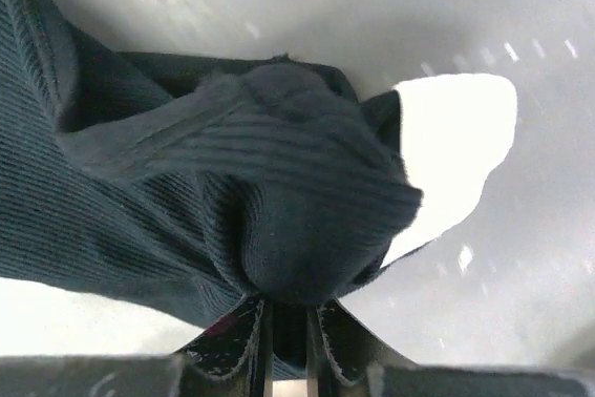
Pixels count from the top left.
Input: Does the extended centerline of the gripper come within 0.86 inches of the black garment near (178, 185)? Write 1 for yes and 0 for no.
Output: 0
